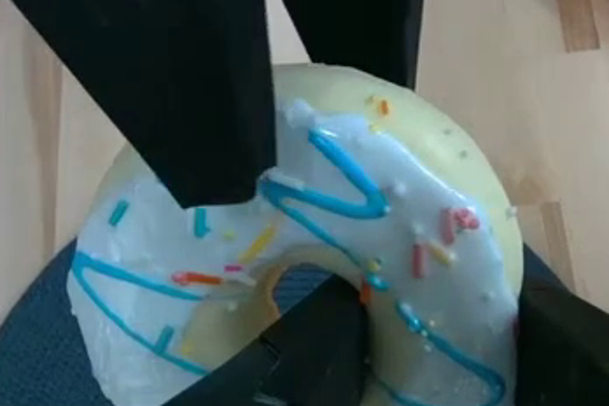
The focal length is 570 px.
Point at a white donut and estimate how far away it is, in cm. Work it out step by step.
Pixel: (378, 207)
Edges: (107, 176), (514, 365)
Apparent size = sqrt((514 - 107)^2 + (365 - 176)^2) = 449 px
Real size: about 7.1 cm
Depth = focal length * real size / apparent size = 570 * 7.1 / 449 = 9.0 cm
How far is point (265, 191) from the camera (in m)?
0.085
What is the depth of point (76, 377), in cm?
31.8
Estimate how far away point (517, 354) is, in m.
0.094
